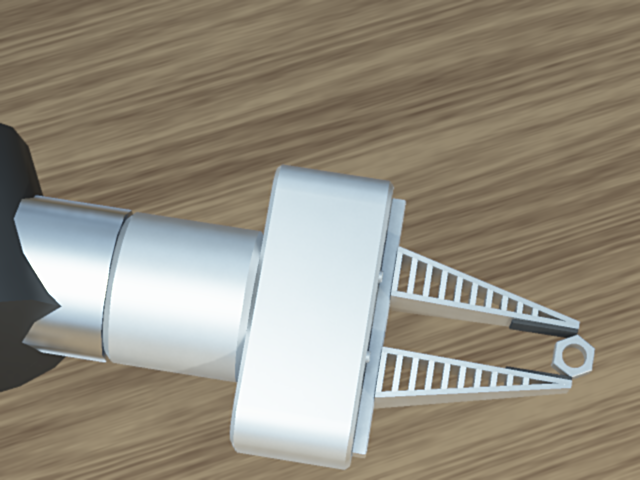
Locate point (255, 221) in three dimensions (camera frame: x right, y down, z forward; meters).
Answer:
(-0.042, -0.012, 1.114)

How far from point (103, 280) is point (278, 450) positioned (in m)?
0.099

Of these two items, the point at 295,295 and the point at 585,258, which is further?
the point at 585,258

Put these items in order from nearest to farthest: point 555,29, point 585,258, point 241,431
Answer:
point 241,431 → point 585,258 → point 555,29

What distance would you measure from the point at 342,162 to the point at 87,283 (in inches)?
17.85

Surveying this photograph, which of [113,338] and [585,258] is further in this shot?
[585,258]

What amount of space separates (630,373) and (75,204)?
0.457 meters

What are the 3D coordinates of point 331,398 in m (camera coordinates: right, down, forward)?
(0.005, 0.063, 0.693)

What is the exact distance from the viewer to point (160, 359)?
2.337 ft

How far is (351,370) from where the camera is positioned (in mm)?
695

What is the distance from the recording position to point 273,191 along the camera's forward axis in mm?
716

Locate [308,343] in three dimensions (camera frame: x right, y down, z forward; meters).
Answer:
(-0.005, 0.042, 0.698)

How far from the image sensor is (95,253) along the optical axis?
0.703 m

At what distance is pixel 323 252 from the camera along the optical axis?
708 mm

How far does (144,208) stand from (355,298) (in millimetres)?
437

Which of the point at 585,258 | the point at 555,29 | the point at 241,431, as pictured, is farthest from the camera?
the point at 555,29

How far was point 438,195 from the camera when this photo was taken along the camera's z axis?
3.687 feet

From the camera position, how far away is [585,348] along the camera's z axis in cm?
71.8

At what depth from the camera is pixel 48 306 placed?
0.699 metres

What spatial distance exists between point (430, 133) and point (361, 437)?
1.532 ft

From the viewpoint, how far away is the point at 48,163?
113.5 centimetres

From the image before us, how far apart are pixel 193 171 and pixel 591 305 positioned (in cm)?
27.1

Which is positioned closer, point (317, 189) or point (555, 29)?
point (317, 189)
